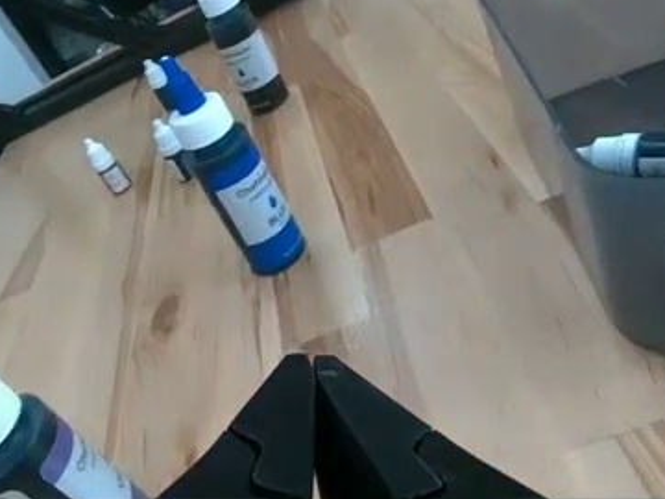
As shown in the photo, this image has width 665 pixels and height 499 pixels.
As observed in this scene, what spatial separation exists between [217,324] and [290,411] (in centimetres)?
23.4

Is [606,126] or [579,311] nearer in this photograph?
[579,311]

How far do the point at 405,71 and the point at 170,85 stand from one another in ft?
0.713

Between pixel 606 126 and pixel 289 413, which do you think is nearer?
pixel 289 413

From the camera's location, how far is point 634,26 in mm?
325

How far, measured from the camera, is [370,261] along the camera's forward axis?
29.8 centimetres

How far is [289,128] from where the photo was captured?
43.6cm

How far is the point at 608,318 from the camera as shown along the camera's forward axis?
229mm

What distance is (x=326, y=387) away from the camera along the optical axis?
0.286ft

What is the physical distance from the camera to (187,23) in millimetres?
677

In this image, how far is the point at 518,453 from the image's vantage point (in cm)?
19.9

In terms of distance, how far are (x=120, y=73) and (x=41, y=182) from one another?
0.195 metres

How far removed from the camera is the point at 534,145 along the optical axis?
296 mm

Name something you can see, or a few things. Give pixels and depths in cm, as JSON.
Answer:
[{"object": "bin", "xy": [647, 156], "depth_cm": 26.0}]

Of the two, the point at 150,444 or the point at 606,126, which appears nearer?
the point at 150,444

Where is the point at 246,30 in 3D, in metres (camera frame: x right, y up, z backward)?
(-0.063, 0.158, -0.434)

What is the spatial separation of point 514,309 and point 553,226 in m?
0.049

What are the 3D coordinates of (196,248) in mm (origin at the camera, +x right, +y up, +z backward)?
(-85, 0, -364)
